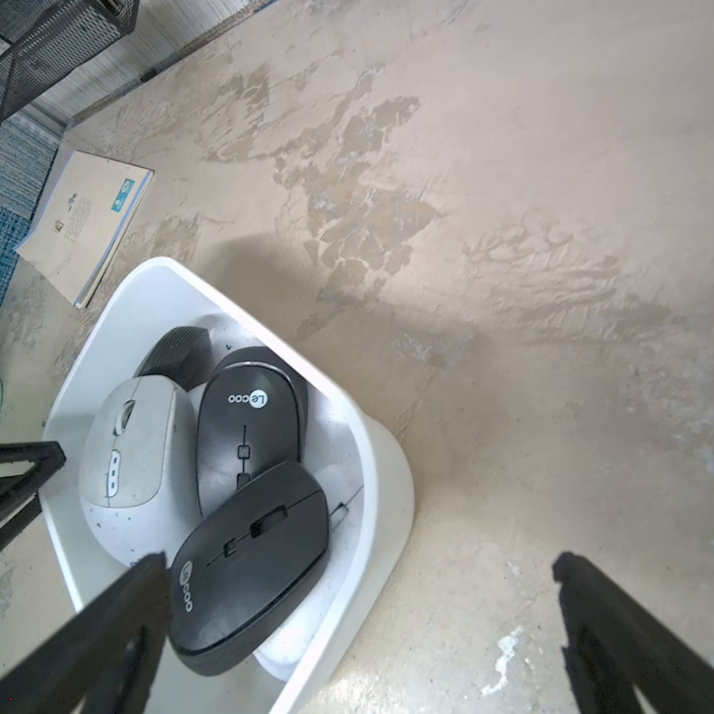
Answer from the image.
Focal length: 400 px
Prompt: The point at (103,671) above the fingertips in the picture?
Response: no

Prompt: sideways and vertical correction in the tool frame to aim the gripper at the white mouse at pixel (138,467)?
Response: left: 125 mm / down: 62 mm

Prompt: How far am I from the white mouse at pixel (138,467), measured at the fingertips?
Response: ~175 mm

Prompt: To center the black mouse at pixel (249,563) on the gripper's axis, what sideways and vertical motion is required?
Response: left: 50 mm / down: 65 mm

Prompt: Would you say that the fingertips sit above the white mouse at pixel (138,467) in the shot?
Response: no

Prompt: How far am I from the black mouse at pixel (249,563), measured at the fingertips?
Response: ~98 mm

